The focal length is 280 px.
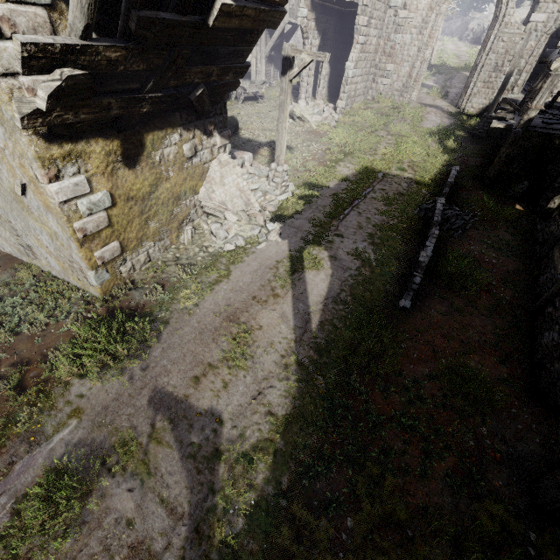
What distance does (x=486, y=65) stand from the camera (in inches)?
725

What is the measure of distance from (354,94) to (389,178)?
11120 mm

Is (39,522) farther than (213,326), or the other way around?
(213,326)

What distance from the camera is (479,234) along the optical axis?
10.1 meters

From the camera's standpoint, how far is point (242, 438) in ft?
16.3

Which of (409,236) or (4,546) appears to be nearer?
(4,546)

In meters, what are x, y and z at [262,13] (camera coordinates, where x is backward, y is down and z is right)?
(-6.32, -6.02, -0.39)

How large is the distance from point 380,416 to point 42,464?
588cm

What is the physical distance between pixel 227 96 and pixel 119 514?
10372 millimetres

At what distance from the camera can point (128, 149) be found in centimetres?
648

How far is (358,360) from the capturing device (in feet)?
20.3

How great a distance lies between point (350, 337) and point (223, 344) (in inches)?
117

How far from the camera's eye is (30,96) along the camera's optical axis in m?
4.30

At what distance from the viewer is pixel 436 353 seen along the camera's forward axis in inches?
258

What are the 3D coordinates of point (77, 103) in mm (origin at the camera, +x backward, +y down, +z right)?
(-4812, -3030, -3482)

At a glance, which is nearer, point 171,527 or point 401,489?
point 171,527

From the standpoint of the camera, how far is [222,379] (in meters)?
5.78

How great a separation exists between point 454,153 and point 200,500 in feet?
58.6

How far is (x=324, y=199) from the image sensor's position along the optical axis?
36.6 feet

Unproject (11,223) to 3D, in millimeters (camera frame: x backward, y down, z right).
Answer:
(-7133, -1438, -6832)

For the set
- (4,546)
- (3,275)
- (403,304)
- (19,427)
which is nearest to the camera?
(4,546)

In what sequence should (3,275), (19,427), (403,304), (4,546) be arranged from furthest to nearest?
1. (3,275)
2. (403,304)
3. (19,427)
4. (4,546)

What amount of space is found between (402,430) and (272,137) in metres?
15.8
